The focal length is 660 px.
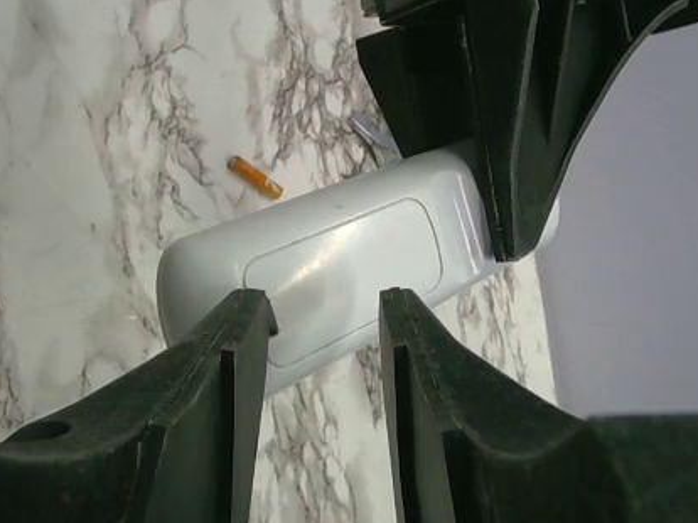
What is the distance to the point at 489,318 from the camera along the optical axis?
664mm

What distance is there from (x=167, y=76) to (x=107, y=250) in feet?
0.409

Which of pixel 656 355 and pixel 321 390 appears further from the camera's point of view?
pixel 656 355

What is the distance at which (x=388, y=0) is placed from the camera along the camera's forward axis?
0.213 meters

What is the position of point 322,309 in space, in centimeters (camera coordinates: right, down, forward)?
(-0.6, 1.2, 16.4)

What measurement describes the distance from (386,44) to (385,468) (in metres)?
0.354

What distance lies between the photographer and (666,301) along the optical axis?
69.3 cm

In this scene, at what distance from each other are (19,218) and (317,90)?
273 mm

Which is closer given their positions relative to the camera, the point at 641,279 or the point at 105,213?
the point at 105,213

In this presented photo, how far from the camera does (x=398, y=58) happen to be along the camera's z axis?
8.45 inches

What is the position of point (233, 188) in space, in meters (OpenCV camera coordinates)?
(-0.076, -0.049, 0.434)

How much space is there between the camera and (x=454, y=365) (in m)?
0.096

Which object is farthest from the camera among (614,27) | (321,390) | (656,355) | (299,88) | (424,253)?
(656,355)

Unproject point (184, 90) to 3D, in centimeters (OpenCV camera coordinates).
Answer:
(-10.6, -11.0, 41.9)

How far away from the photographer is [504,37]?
0.180 m

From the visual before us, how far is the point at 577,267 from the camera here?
762mm

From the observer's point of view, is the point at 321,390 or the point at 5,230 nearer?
the point at 5,230

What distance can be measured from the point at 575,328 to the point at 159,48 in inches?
21.78

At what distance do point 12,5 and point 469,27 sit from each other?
269 mm

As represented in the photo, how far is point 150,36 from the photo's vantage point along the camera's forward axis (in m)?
0.406

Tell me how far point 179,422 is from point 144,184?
327 millimetres

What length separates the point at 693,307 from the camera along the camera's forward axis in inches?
26.58

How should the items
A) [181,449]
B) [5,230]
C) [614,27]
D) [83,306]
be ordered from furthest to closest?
[83,306] → [5,230] → [614,27] → [181,449]
